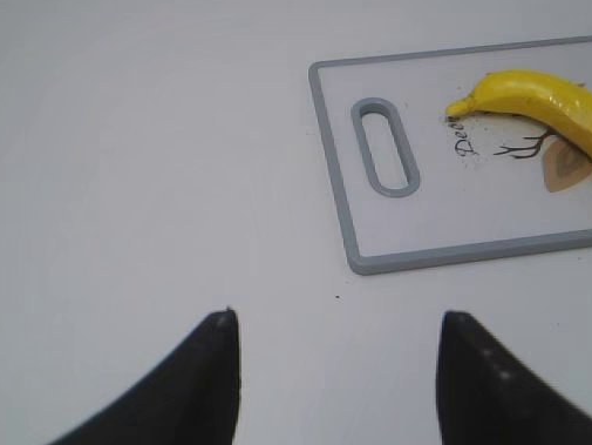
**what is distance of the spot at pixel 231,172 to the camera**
Around 0.454 m.

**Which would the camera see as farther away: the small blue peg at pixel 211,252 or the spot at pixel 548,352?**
There isn't a small blue peg in this view.

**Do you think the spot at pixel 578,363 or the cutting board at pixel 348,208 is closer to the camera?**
The spot at pixel 578,363.

